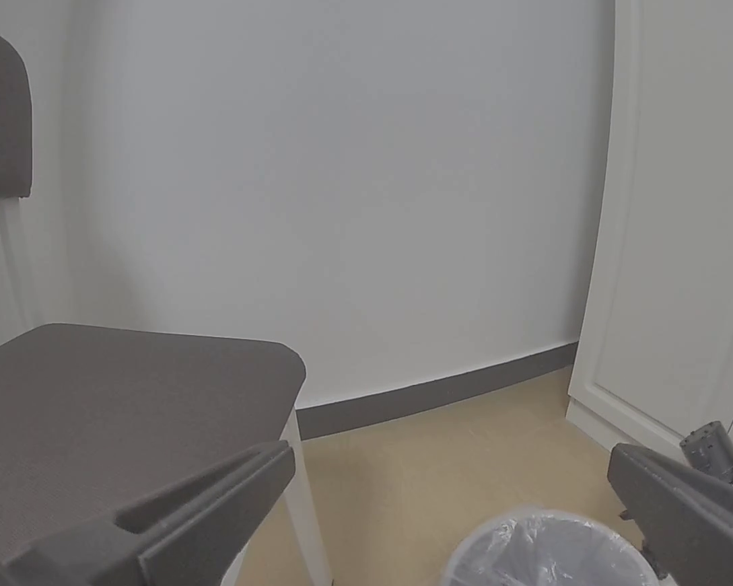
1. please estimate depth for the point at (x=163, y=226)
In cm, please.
Around 60.6 cm.
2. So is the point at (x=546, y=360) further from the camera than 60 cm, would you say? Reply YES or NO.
YES.
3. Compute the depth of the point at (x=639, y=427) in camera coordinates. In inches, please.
About 22.2 in from the camera.
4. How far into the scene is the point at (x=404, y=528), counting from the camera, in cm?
Its depth is about 57.7 cm.
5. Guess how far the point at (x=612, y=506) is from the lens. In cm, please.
That's 52.1 cm.
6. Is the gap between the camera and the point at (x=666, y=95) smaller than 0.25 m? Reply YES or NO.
NO.
